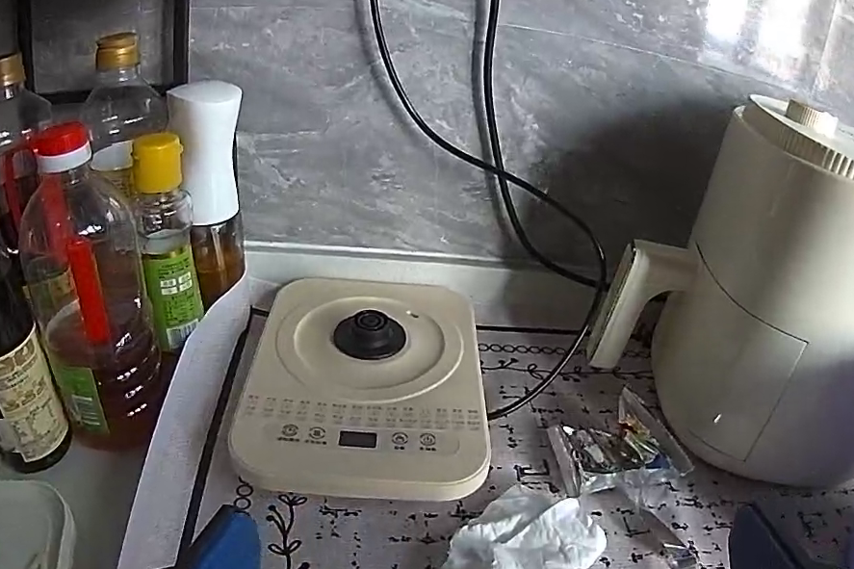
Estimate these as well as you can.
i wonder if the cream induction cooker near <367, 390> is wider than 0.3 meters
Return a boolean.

False

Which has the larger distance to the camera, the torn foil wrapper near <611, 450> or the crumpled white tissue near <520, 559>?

The torn foil wrapper

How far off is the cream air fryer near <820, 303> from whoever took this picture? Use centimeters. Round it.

33 centimeters

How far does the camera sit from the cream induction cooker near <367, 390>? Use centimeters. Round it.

41 centimeters

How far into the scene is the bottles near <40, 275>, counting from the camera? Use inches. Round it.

11 inches

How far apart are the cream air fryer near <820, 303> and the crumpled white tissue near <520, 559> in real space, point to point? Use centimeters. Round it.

24 centimeters

